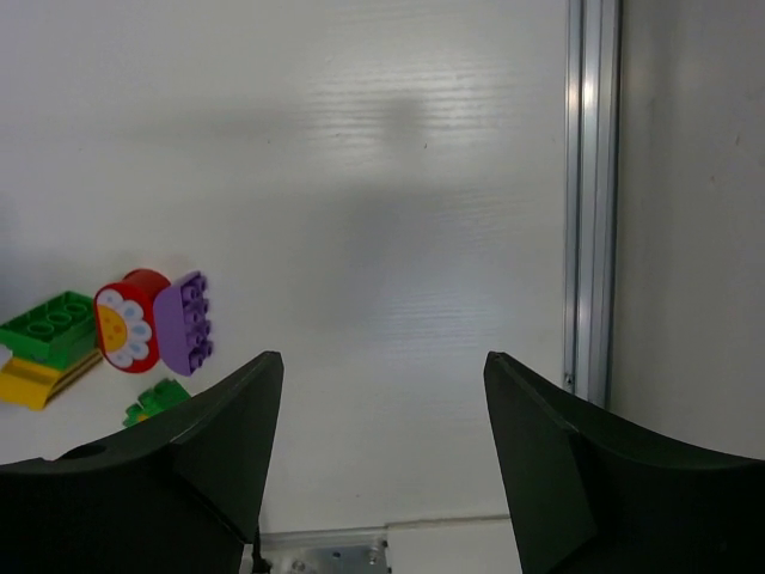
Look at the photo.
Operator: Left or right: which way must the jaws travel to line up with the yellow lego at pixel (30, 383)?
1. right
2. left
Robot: 2. left
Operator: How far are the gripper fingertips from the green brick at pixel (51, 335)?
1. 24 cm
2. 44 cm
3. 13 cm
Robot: 1. 24 cm
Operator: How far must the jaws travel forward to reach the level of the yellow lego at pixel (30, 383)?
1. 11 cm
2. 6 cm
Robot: 2. 6 cm
